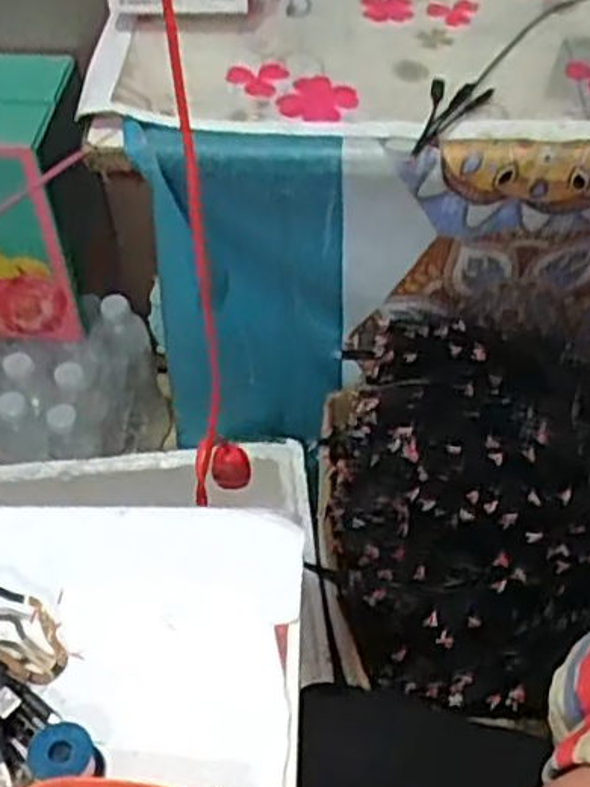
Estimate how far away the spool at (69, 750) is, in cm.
43.8
